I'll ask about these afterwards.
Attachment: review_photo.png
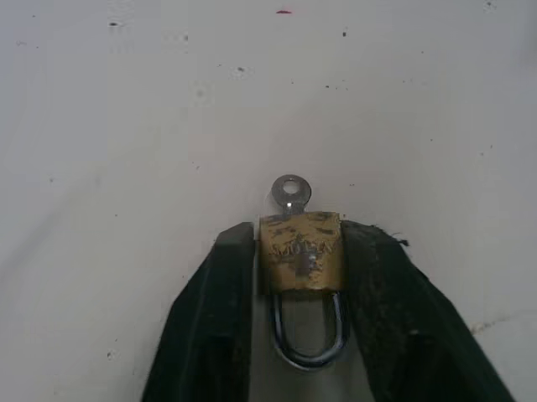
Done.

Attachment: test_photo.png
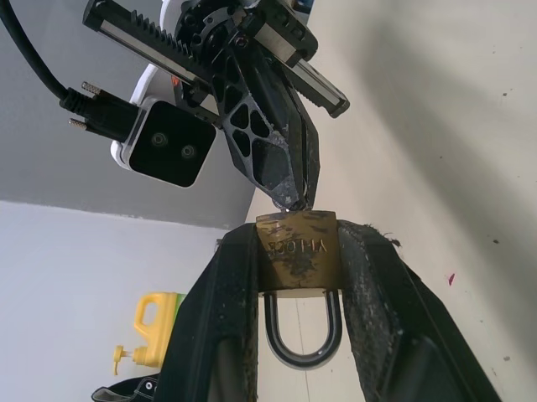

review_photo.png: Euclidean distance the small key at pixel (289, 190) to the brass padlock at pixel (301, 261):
2.9 cm
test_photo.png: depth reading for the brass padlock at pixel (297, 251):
8.9 cm
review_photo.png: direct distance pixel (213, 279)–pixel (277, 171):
5.7 cm
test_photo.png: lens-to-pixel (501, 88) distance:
16.3 cm
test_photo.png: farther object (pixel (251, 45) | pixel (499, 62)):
pixel (499, 62)
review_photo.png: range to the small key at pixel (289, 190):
10.8 cm
